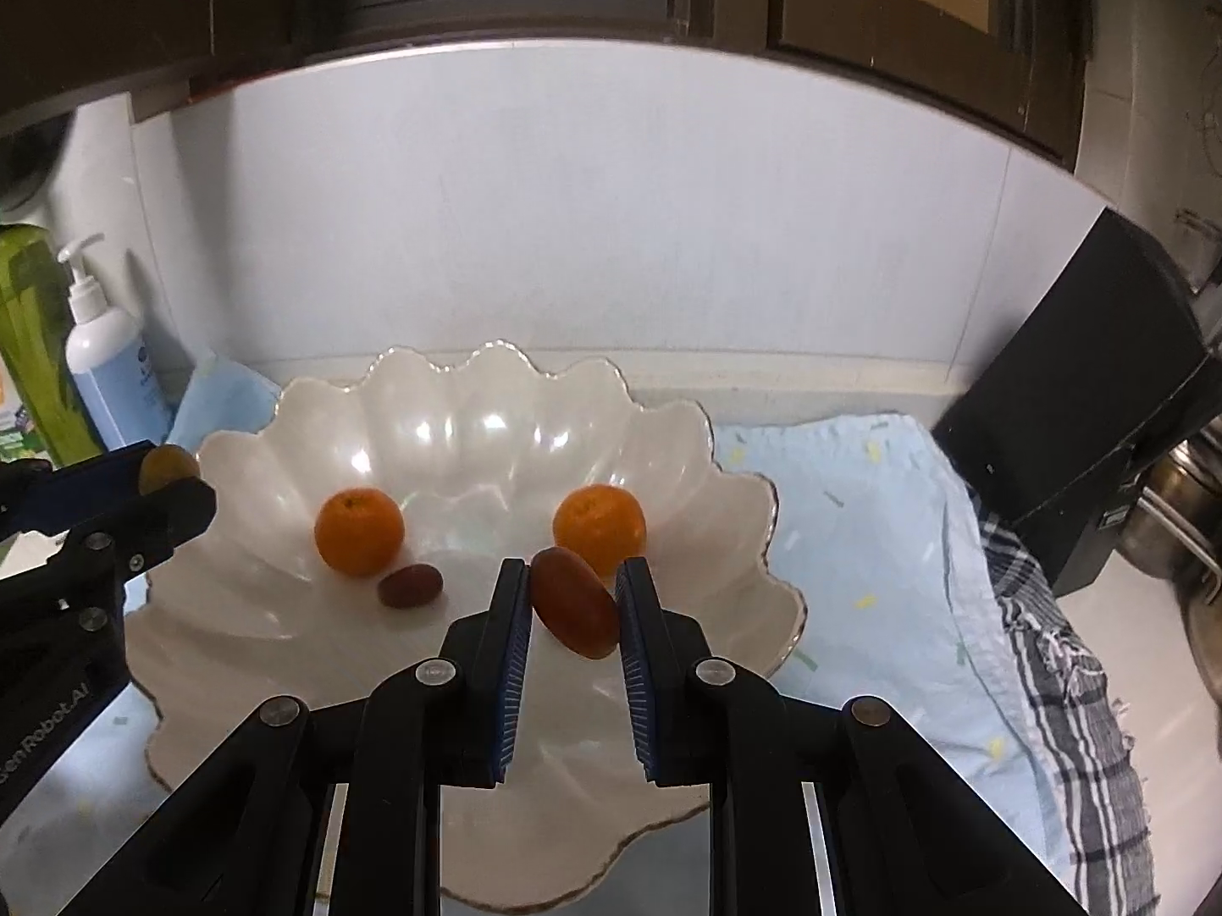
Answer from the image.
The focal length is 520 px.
If the oblong reddish-brown fruit at 575,601 and the dark red grape at 411,587 were slid sideways until both sat on one line of sight from the camera, which would block the view of the other, the oblong reddish-brown fruit at 575,601 or the dark red grape at 411,587?
the oblong reddish-brown fruit
To bring the camera into contact with one of the dark red grape at 411,587 or the oblong reddish-brown fruit at 575,601, which needs less travel?
the oblong reddish-brown fruit
